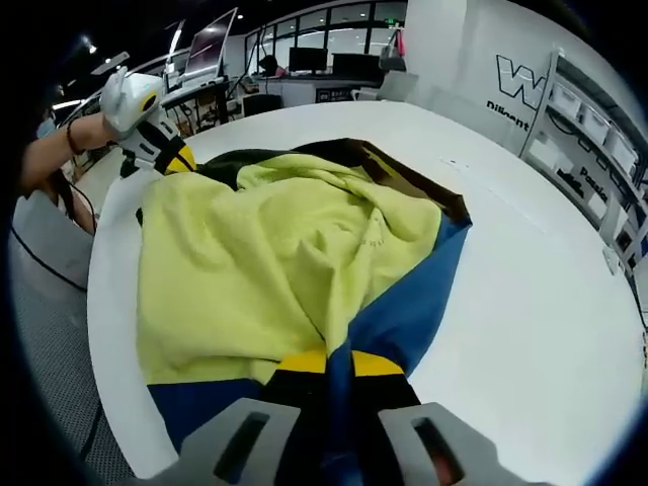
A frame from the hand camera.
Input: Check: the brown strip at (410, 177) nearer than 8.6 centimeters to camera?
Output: no
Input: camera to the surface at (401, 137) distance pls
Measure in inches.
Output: 15.2 inches
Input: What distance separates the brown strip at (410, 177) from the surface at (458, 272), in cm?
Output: 11.5 centimeters
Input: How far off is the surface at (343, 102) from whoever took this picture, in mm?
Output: 606 millimeters
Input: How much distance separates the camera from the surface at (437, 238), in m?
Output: 0.168 meters
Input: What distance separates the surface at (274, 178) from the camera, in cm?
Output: 21.1 centimeters
